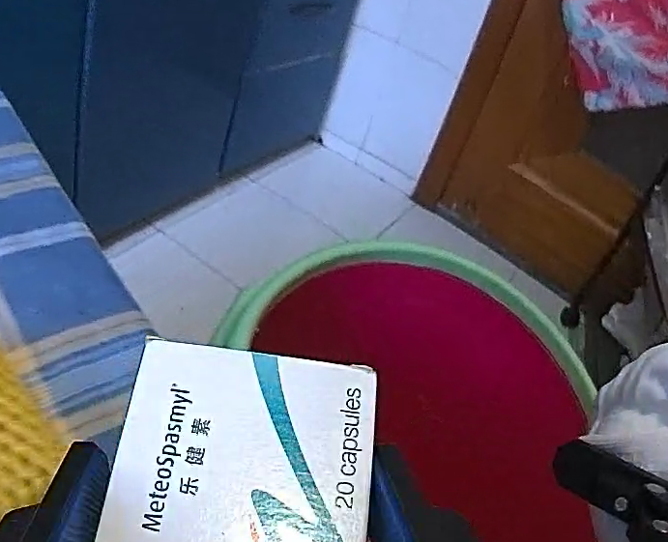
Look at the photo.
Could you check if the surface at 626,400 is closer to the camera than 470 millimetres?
yes
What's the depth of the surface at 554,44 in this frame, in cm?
roughly 112.2 centimetres
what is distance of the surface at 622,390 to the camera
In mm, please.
roughly 200 millimetres
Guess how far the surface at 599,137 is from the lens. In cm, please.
roughly 116.6 centimetres
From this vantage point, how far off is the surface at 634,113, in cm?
roughly 109.3 centimetres
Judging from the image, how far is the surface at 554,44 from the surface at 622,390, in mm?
roughly 1113 millimetres
